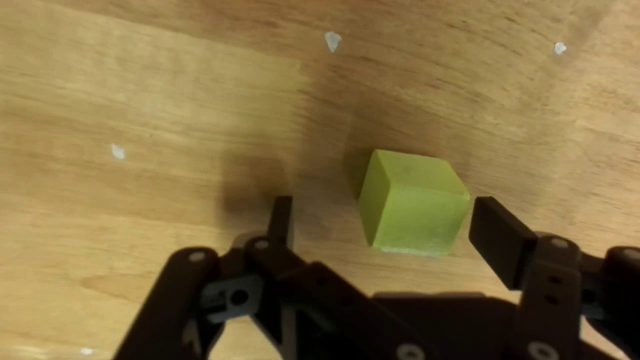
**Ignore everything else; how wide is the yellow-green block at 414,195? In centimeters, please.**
4.4 cm.

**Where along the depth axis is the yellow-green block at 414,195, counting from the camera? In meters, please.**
0.134 m.

